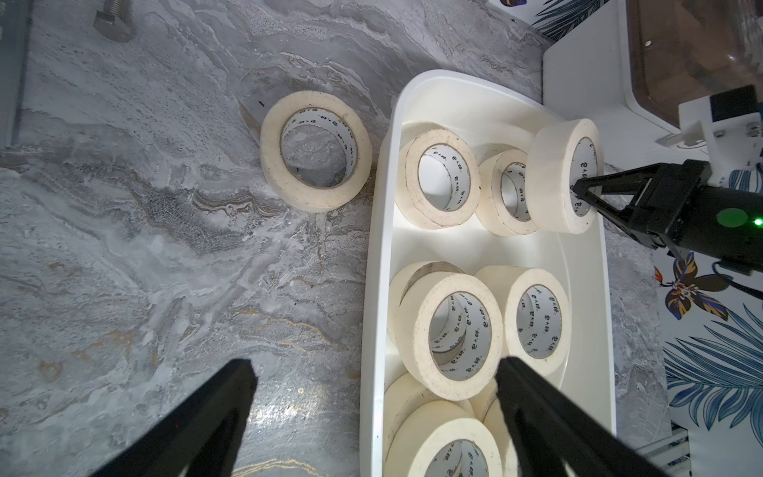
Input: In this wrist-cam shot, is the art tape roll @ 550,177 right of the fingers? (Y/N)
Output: Y.
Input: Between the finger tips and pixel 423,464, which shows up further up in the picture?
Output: In the picture, the finger tips appear further up.
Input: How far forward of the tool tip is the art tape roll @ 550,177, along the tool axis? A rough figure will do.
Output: About 225 mm, forward only.
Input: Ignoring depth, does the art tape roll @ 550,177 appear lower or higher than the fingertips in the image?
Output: The art tape roll @ 550,177 is higher in the image.
